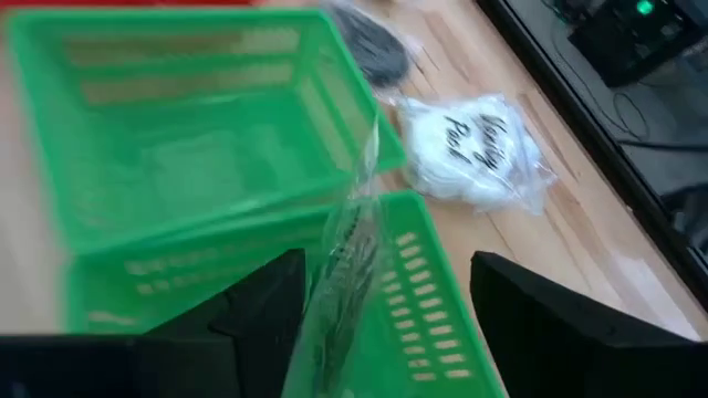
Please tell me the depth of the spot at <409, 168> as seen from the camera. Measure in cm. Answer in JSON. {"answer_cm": 25}
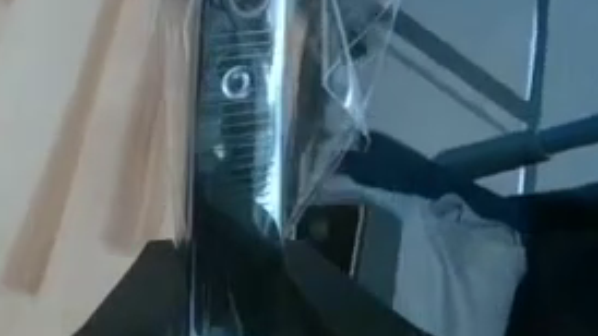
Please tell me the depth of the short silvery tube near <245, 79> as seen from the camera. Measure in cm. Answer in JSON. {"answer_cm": 9}
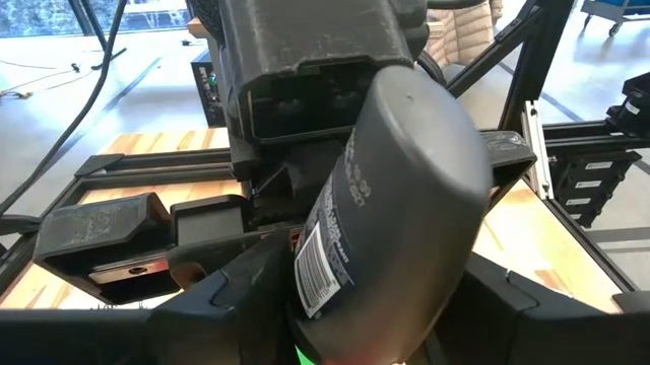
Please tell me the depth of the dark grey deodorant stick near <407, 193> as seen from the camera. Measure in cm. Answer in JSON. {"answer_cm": 6}
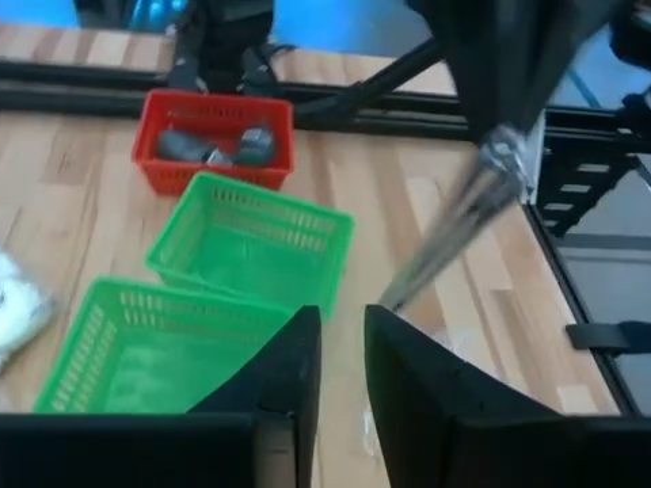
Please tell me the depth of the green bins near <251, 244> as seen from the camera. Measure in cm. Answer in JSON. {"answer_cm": 43}
